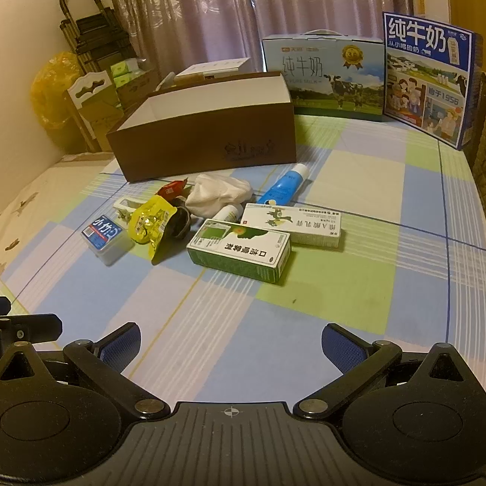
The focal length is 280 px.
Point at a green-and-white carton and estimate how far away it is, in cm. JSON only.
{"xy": [257, 254], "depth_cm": 31.4}
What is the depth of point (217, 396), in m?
0.245
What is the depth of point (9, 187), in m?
1.326
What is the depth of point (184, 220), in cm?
38.3
